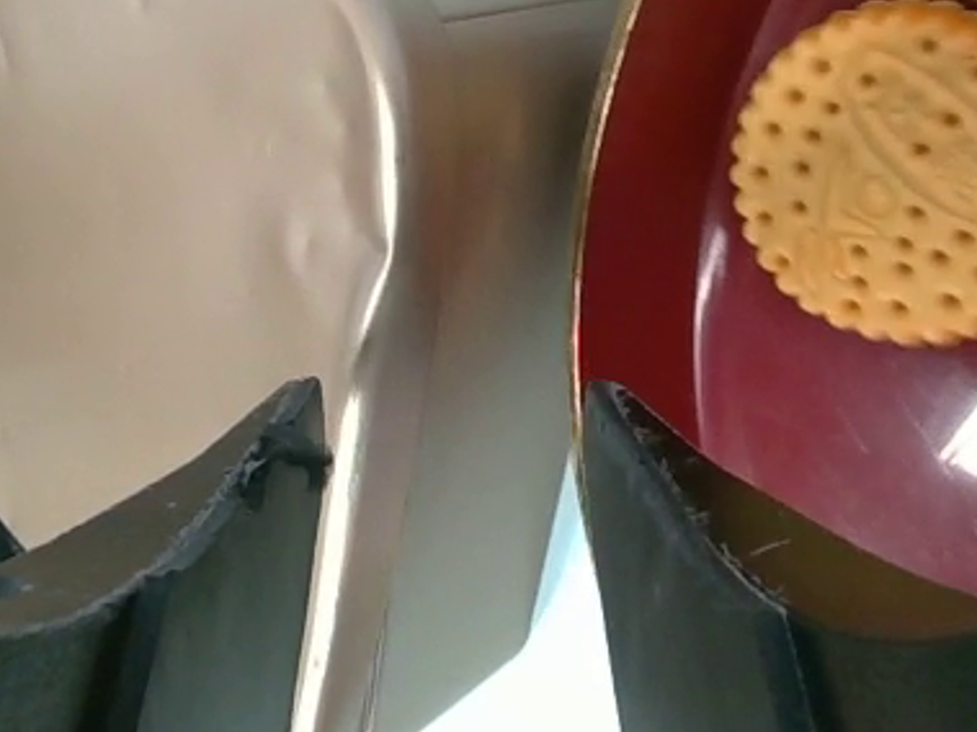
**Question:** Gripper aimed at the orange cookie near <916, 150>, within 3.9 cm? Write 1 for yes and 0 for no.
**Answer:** 0

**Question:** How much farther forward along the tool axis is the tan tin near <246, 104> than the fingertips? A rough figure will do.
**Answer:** ~4 cm

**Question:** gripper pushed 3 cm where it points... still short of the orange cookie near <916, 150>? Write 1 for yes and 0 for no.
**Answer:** 0

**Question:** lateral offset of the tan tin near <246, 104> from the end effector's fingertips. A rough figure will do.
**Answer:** 3 cm to the left

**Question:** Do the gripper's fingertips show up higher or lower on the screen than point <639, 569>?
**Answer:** higher

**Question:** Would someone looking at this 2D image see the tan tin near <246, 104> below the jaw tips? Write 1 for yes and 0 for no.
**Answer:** 0

